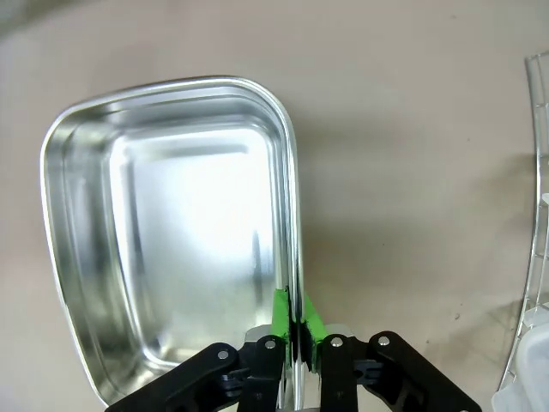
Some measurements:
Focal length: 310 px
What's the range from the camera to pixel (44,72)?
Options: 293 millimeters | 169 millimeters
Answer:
169 millimeters
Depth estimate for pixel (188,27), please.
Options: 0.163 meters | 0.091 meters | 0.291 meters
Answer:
0.163 meters
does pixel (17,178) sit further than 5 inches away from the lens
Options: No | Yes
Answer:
Yes
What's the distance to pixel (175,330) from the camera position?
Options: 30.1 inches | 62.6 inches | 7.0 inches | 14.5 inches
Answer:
7.0 inches
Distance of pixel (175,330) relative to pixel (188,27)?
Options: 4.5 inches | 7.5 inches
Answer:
7.5 inches
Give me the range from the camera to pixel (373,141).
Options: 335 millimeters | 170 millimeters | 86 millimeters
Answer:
170 millimeters
